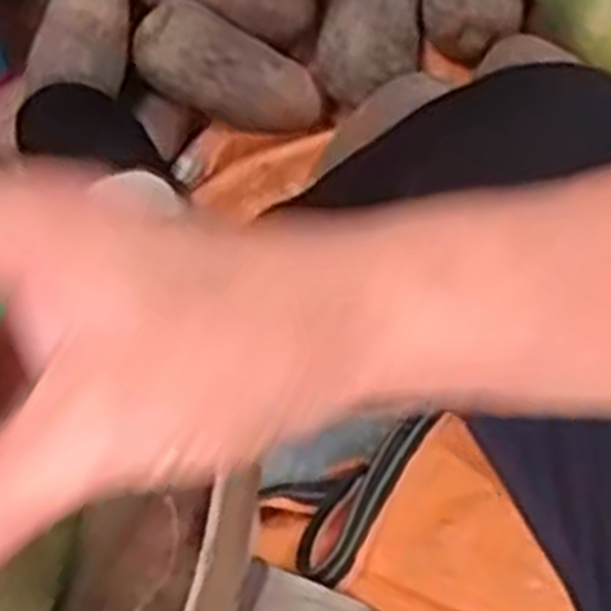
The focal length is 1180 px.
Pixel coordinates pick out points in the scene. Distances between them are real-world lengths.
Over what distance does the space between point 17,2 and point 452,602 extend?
54.0cm

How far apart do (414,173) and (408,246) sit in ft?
0.577

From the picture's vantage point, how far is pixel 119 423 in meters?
0.242

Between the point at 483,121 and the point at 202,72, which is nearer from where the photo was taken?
the point at 483,121

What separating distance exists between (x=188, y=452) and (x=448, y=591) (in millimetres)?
508

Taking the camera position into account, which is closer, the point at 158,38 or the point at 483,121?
the point at 483,121

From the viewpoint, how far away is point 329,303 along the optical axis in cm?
24.9

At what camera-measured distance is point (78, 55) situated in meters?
0.761

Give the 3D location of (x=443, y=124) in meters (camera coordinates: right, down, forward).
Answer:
(0.049, -0.065, 0.422)

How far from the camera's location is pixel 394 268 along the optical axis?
0.835 feet

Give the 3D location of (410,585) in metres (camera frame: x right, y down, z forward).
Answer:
(0.064, 0.171, 0.721)

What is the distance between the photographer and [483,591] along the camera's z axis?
2.364ft

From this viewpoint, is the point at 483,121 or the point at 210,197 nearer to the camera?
the point at 483,121

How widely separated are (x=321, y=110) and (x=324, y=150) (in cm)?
4.4

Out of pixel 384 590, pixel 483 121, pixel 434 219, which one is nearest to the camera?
pixel 434 219

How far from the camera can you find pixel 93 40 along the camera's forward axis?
0.765 m

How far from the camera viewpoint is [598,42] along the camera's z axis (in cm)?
82.3

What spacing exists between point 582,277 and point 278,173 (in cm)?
56.6

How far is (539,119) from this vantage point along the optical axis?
41.1 cm

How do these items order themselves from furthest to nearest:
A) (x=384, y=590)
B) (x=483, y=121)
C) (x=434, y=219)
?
(x=384, y=590) → (x=483, y=121) → (x=434, y=219)

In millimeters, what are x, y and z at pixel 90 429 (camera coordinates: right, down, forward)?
(-44, 26, 241)

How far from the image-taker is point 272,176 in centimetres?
82.6

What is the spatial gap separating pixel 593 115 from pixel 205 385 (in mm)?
218
